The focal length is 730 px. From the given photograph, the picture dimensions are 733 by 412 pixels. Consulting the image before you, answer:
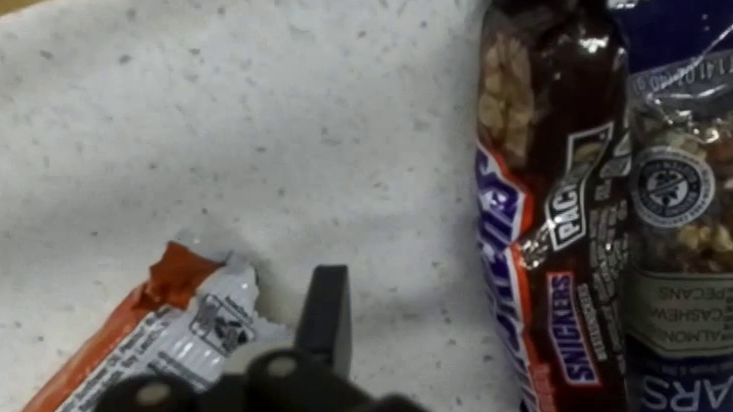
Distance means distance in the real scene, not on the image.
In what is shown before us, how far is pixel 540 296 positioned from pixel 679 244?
36 millimetres

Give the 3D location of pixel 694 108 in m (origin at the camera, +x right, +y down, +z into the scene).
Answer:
(0.073, -0.022, 0.158)

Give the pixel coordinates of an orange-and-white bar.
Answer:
[92, 406]

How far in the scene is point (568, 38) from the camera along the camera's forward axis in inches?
5.48

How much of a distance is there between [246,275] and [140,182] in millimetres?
35

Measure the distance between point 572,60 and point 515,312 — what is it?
0.063 metres

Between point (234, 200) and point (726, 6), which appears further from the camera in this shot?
point (234, 200)

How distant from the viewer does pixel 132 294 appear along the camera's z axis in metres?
0.192

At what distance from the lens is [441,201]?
0.186 meters

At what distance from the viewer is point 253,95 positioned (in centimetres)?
17.6

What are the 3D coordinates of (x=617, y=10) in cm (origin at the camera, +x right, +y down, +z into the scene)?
(5.7, -4.4, 16.2)

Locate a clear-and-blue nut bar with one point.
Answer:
[703, 196]

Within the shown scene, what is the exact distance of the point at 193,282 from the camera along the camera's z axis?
0.609 ft

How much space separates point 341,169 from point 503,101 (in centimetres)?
4.8

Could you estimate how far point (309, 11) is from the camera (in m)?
0.167

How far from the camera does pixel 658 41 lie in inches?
6.19

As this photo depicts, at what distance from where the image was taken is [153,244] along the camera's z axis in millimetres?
195

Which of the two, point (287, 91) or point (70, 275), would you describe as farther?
point (70, 275)
